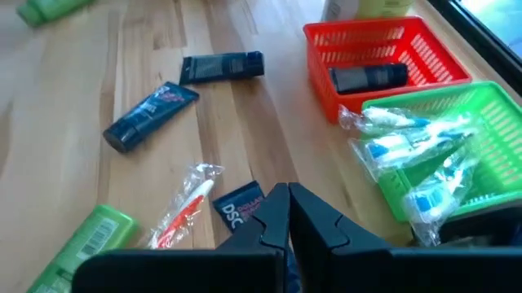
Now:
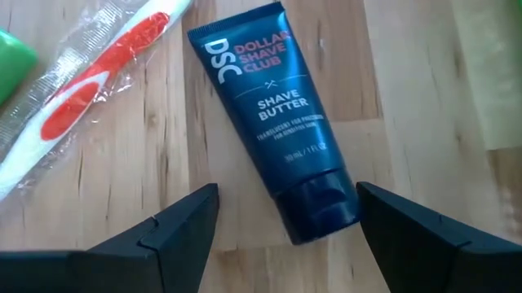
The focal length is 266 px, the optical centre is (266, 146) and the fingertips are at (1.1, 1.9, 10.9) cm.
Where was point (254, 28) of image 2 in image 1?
[245, 195]
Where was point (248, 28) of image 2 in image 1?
[242, 195]
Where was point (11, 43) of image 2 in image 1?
[132, 221]
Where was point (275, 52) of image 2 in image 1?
[257, 208]
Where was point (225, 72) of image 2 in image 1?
[235, 222]
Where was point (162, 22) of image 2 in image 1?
[201, 199]
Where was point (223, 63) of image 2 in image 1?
[233, 217]
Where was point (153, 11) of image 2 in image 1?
[197, 195]
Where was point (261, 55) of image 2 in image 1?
[251, 211]
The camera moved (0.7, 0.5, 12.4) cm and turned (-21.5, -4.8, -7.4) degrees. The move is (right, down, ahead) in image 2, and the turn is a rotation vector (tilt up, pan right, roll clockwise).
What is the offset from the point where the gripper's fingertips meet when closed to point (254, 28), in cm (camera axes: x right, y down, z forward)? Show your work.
Same point in image 1: (245, 195)
Lens distortion: small
Corrected for the turn = (245, 195) rotated by (21.5, 4.8, 7.4) degrees = (268, 93)
Disparity in y = 93 - 28 = 65 px
Pixels from centre = 93 - 146 = -53 px
Depth = (focal length × move down - pixels from centre × move ahead) / disparity = (266 × 0.5 - (-53) × 12.4) / 65 = (133 - (-657.2)) / 65 = 790.2 / 65 = 12.2 cm
Right of the camera = (x - centre x) × depth / focal length = (254 - 266) × 12.2 / 266 = -0.6 cm
Down from the camera = (y - centre y) × depth / focal length = (28 - 146) × 12.2 / 266 = -5.4 cm
Offset = (right, down, depth) - fingertips = (-0.6, -5.4, 12.2) - (1.1, 1.9, 10.9) = (-1.7, -7.3, 1.3) cm
Is that point where the fingertips would close? no
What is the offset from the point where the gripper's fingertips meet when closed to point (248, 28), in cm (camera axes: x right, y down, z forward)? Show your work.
Same point in image 1: (242, 195)
Lens distortion: small
Corrected for the turn = (242, 195) rotated by (21.5, 4.8, 7.4) degrees = (265, 92)
Disparity in y = 92 - 28 = 64 px
Pixels from centre = 92 - 146 = -54 px
Depth = (focal length × move down - pixels from centre × move ahead) / disparity = (266 × 0.5 - (-54) × 12.4) / 64 = (133 - (-669.6)) / 64 = 802.6 / 64 = 12.5 cm
Right of the camera = (x - centre x) × depth / focal length = (248 - 266) × 12.5 / 266 = -0.8 cm
Down from the camera = (y - centre y) × depth / focal length = (28 - 146) × 12.5 / 266 = -5.5 cm
Offset = (right, down, depth) - fingertips = (-0.8, -5.5, 12.5) - (1.1, 1.9, 10.9) = (-1.9, -7.4, 1.6) cm
Is that point where the fingertips would close? no
